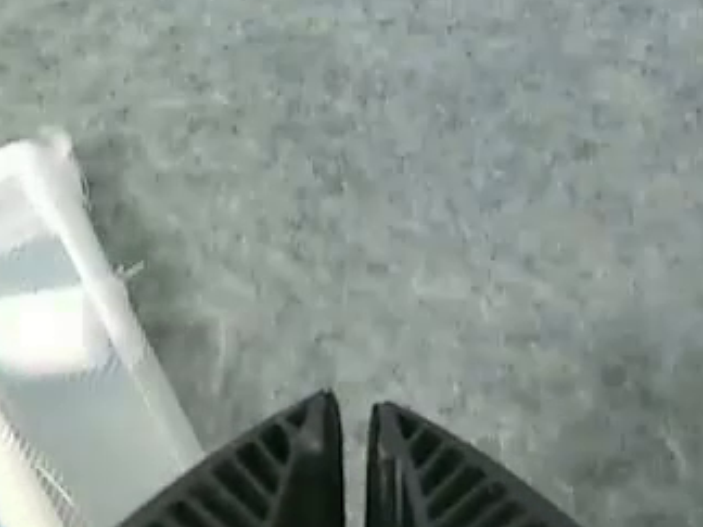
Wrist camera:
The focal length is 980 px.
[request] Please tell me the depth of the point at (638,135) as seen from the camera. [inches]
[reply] The depth is 9.8 in.
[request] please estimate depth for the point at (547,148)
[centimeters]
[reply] That's 25.0 cm.
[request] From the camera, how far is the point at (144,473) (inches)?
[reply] It's roughly 8.9 in from the lens.
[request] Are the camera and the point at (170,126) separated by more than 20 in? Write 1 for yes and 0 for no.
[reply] 0
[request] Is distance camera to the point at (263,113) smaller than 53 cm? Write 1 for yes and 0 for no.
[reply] 1
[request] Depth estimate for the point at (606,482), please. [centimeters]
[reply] Roughly 21.0 cm.
